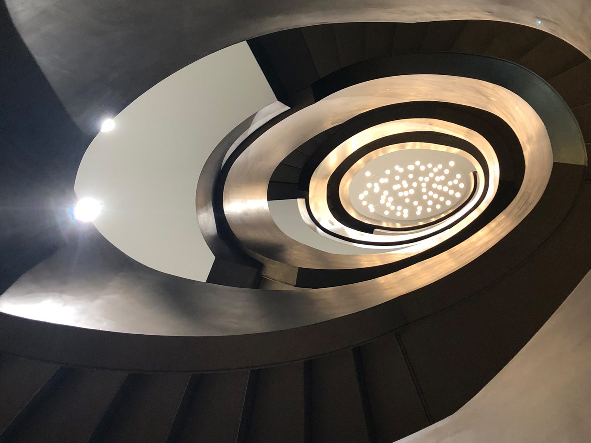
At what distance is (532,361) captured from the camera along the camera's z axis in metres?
1.55

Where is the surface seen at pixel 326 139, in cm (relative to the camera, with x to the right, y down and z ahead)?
(57, -153, 693)

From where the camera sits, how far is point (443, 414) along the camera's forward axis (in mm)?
2060

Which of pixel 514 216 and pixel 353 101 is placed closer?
pixel 514 216

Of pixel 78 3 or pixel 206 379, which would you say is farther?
pixel 206 379

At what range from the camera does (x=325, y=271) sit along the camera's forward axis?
4.75m

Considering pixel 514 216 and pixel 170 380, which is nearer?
pixel 170 380

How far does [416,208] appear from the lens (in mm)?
9250

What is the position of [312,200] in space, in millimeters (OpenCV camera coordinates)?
(364, -435, 7701)

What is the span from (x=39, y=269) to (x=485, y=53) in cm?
433

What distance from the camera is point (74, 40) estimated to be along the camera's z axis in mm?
1837

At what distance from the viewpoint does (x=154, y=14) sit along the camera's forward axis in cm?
194

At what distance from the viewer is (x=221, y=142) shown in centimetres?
455

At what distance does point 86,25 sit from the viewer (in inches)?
71.4

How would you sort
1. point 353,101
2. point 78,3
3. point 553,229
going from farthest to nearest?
point 353,101 → point 553,229 → point 78,3

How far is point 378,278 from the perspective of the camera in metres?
3.50

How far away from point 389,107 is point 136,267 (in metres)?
5.17

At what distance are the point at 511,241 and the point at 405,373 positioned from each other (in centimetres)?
115

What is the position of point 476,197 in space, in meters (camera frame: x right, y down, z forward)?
(3.93, -0.53, 8.04)

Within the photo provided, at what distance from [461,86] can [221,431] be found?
4810mm

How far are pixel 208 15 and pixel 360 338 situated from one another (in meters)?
2.15

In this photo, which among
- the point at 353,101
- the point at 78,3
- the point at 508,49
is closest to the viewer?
the point at 78,3

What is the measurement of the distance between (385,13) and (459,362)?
2.13m
